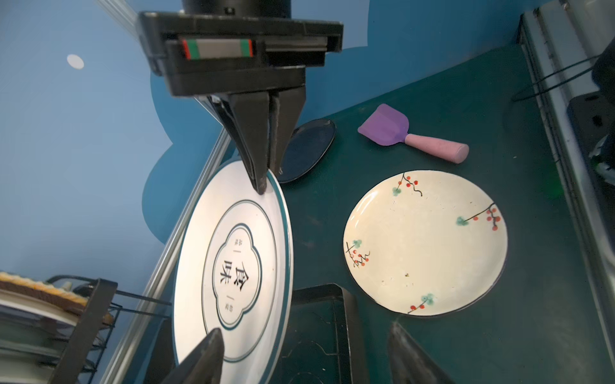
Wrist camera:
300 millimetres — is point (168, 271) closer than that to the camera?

No

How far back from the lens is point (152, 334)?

517 millimetres

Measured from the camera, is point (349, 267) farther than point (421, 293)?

Yes

